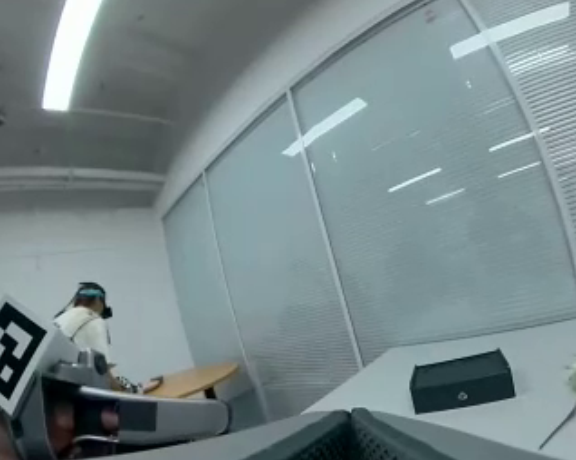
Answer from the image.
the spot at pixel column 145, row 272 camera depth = 3.11 m
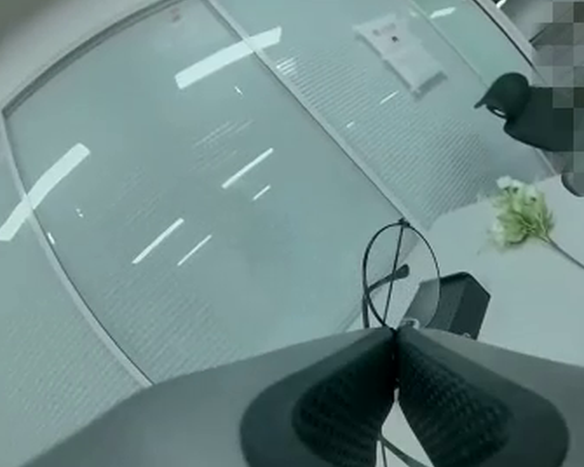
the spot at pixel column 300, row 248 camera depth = 1.02 m
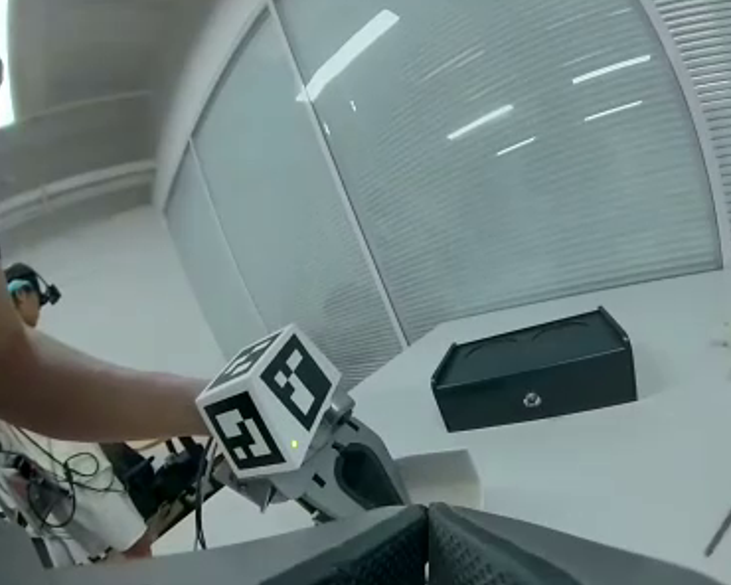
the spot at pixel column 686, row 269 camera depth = 0.52 m
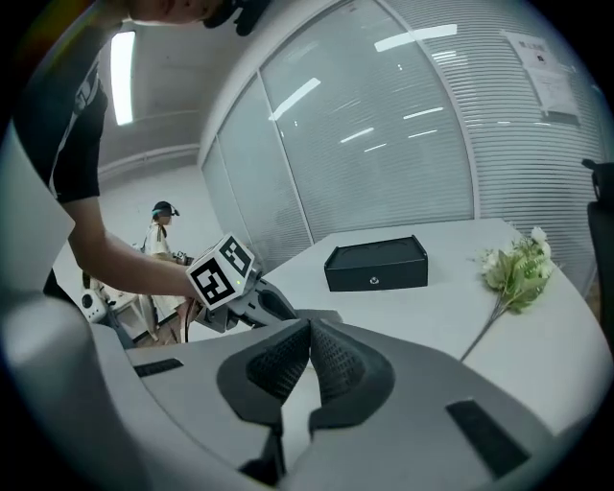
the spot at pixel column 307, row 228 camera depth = 1.26 m
